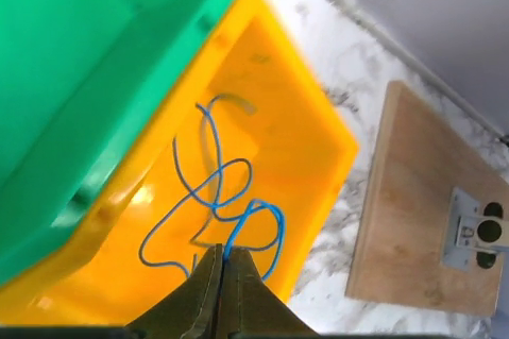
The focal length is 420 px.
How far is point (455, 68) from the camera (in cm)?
48.6
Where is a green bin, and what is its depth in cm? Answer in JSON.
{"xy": [45, 51], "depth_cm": 20.0}
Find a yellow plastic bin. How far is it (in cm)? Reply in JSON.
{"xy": [300, 148], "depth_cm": 26.3}
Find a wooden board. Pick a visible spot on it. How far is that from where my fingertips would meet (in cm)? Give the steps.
Where the fingertips would meet: at (229, 258), depth ≈ 14.9 cm
Wooden board: at (422, 158), depth ≈ 45.8 cm
Forward = object depth - fingertip depth = 45.8 - 14.9 = 30.9 cm
Right of the fingertips ≈ 20.0 cm
Down from the fingertips ≈ -7.1 cm
Total distance = √(forward² + right² + down²) = √(30.9² + 20.0² + (-7.1)²) = 37.5 cm
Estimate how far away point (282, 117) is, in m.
0.248
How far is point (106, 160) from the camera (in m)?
0.149
